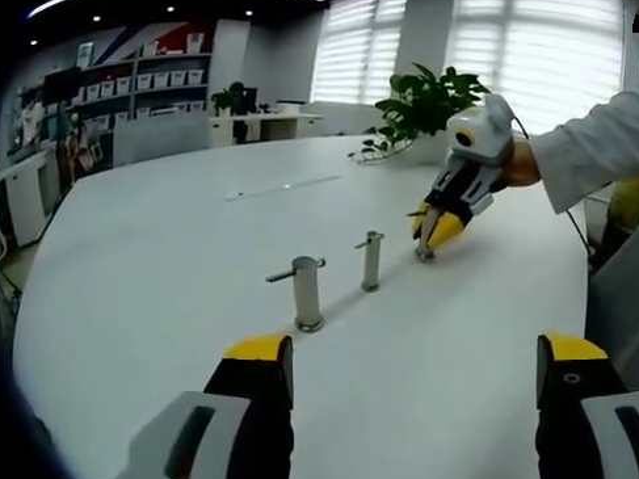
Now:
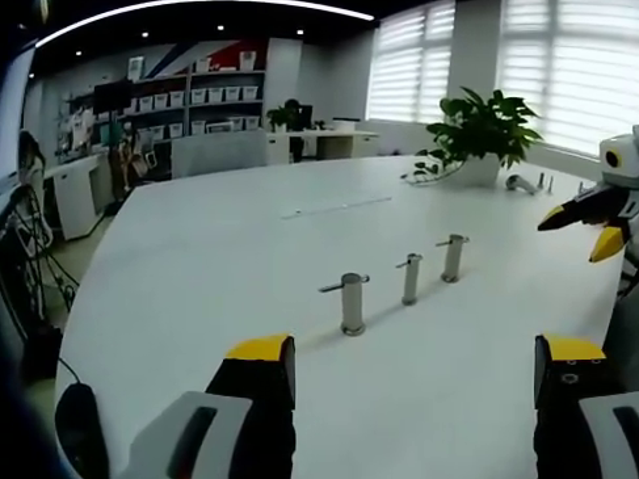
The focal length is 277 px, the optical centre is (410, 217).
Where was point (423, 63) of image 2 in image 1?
[371, 45]
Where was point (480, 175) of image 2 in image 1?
[431, 152]
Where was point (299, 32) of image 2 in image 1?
[248, 13]
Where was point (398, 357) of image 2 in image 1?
[366, 353]
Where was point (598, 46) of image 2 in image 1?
[553, 32]
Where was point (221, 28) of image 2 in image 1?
[170, 9]
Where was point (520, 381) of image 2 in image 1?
[506, 367]
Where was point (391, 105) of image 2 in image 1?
[337, 87]
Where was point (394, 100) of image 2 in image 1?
[340, 82]
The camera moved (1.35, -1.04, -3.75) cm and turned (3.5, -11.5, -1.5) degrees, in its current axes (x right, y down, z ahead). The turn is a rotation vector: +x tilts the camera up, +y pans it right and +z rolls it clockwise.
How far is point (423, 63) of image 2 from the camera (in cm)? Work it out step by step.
In image 1: (371, 45)
Lens distortion: too large to triangulate
Estimated depth ≈ 327.6 cm
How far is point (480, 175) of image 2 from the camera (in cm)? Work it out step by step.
In image 1: (431, 152)
Lens distortion: small
With the camera's turn undone = (431, 152) rotated by (-3.5, 11.5, 1.5) degrees = (489, 169)
Parallax in x = 489 - 480 = 9 px, too small to triangulate
Estimated depth ≈ 94.4 cm
